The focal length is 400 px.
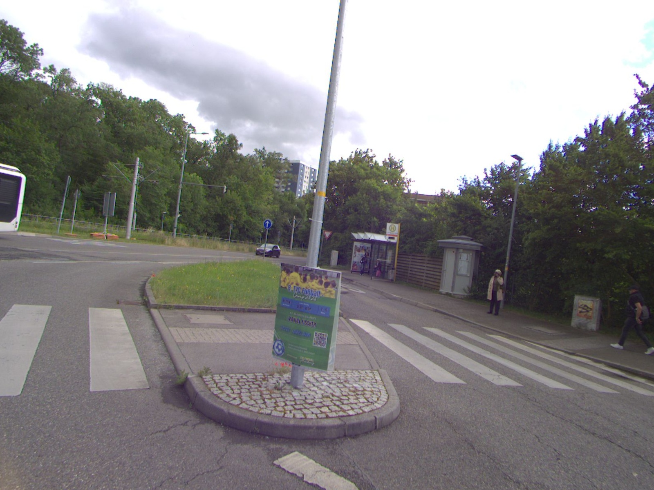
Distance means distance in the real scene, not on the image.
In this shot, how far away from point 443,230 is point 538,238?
8.00 metres

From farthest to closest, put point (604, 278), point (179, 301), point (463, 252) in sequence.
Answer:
point (463, 252), point (604, 278), point (179, 301)

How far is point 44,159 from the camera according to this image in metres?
47.2

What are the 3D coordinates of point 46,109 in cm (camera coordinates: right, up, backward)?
(-3859, 1797, -5875)

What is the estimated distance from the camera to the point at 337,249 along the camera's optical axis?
115 ft

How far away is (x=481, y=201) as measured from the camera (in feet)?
63.1

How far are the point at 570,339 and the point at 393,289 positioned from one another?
339 inches

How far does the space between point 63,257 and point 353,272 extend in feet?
61.8

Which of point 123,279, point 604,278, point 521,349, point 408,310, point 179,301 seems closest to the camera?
point 179,301

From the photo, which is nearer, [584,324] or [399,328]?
[399,328]

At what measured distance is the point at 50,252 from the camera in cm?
1568

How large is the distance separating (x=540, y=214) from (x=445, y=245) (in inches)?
192

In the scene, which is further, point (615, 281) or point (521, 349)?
point (615, 281)

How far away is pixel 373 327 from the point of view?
30.0ft

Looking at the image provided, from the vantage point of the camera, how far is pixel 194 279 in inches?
445

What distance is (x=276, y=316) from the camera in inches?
342

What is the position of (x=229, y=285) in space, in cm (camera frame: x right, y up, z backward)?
(-266, -107, -1122)

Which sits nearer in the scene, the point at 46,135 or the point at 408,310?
the point at 408,310

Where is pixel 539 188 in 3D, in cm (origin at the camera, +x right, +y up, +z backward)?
(946, 241, -1743)

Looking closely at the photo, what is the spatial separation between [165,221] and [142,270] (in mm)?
55423

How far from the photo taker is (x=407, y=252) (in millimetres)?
23902

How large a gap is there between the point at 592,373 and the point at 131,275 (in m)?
12.3

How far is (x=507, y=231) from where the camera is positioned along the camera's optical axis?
719 inches
